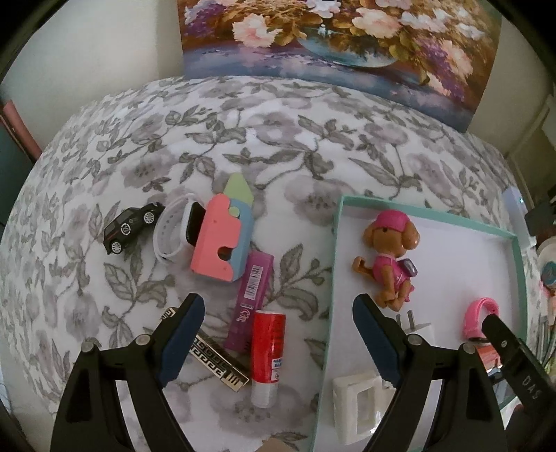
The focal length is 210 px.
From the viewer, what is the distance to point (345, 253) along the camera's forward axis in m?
0.173

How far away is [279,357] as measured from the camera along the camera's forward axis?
132mm

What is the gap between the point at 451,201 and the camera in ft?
0.656

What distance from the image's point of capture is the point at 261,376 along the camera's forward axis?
0.123 metres

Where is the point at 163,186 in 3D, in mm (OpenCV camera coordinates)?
(-126, -58, 207)

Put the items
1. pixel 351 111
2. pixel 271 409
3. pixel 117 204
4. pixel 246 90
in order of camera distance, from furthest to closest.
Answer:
pixel 246 90 > pixel 351 111 > pixel 117 204 > pixel 271 409

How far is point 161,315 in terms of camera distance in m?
0.154

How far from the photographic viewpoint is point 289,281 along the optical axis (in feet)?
0.551

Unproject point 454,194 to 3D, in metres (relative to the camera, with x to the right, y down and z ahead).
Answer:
(0.233, -0.058, 0.204)

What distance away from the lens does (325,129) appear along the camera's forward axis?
0.238 m

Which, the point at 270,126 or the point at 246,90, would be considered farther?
the point at 246,90

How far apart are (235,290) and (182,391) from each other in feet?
0.332

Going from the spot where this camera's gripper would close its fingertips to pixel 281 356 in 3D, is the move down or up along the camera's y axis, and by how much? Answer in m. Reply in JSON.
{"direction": "down", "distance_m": 0.049}

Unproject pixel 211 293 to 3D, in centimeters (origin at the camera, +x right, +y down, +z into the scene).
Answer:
(-5.3, 4.5, 16.4)

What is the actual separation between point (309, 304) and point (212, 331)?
3.13 inches

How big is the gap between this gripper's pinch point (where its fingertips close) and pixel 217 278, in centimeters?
4.6

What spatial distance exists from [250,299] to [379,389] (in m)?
0.118

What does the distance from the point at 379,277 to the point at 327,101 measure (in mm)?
266

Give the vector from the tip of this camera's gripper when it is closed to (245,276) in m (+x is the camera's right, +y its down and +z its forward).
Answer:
(-0.024, -0.006, 0.029)

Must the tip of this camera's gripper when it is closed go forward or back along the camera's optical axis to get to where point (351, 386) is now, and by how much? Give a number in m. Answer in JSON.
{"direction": "back", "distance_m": 0.023}

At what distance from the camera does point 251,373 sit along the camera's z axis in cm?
12.8

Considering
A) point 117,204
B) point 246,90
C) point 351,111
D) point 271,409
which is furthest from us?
point 246,90

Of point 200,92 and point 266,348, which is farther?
point 200,92

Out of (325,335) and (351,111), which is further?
(351,111)

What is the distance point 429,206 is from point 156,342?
0.878 ft

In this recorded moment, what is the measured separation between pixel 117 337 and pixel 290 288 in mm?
170

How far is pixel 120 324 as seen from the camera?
0.487 ft
